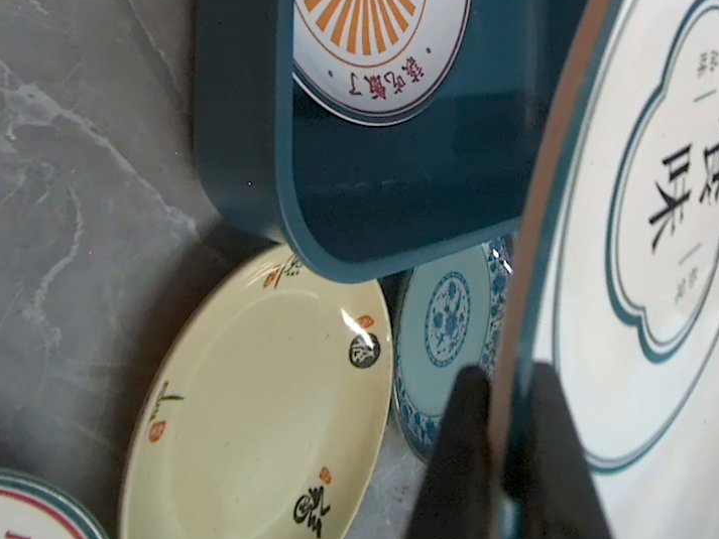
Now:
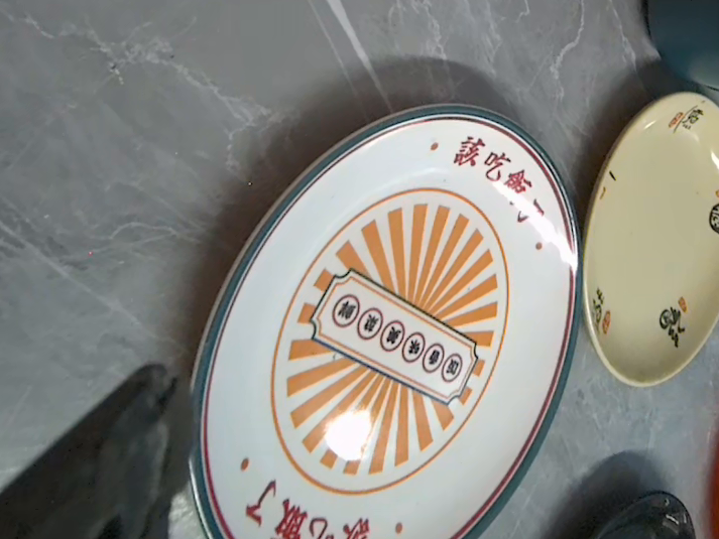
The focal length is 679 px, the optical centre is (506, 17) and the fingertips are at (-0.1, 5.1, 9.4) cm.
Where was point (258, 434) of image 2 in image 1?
out of view
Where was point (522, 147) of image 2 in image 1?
out of view
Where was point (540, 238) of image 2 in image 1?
out of view
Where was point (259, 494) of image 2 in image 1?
out of view
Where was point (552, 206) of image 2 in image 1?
[42, 524]
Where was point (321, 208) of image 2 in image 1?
out of view
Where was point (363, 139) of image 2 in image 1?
out of view
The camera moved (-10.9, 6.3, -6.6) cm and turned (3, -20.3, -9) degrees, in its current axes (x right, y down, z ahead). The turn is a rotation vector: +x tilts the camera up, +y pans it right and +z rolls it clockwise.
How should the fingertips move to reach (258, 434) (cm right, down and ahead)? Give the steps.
Match in image 1: out of view, so can't triangulate
Depth ≈ 23.7 cm
Right of the camera ≈ -8.7 cm
Down from the camera ≈ 13.6 cm
From the fingertips = (right, down, depth) - fingertips = (-8.7, 13.6, 23.7) - (-0.1, 5.1, 9.4) = (-8.6, 8.5, 14.3) cm
Would closing now pinch that exact spot? no
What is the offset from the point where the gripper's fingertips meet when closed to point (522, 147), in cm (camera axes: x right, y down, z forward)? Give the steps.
Match in image 1: out of view, so can't triangulate
Depth ≈ 30.2 cm
Right of the camera ≈ 0.7 cm
Down from the camera ≈ 5.4 cm
From the fingertips = (right, down, depth) - fingertips = (0.7, 5.4, 30.2) - (-0.1, 5.1, 9.4) = (0.8, 0.3, 20.8) cm
Would closing now pinch that exact spot? no
